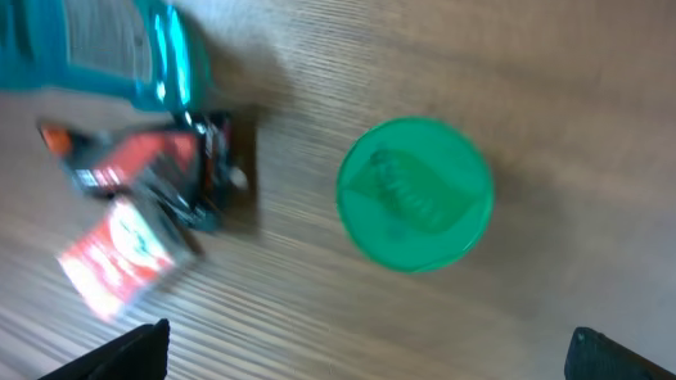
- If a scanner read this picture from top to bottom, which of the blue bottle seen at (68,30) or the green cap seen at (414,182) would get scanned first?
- the blue bottle
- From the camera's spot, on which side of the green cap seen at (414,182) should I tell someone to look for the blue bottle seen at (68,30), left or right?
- left
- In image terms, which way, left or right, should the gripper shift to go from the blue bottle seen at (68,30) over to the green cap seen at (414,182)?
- right
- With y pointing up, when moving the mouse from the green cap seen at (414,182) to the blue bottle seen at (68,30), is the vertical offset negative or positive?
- positive
